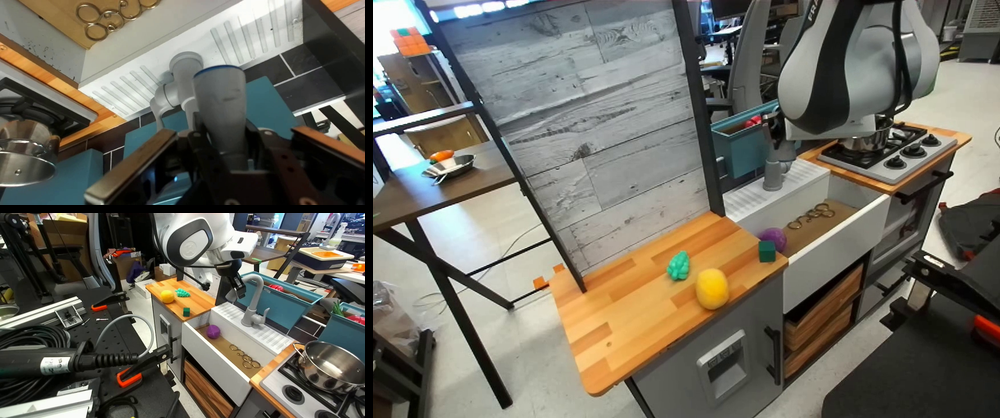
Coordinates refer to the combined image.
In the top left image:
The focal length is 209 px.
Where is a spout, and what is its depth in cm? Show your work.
Location: (221, 94)
Endpoints: (200, 118), (246, 117)
Apparent size = √((246 - 200)² + (118 - 117)²) = 46 px
True size ≈ 3.2 cm
Distance = focal length × true size / apparent size = 209 × 3.2 / 46 = 14.5 cm
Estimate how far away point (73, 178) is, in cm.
36.2
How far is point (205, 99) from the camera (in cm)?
14.7
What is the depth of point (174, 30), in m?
0.281
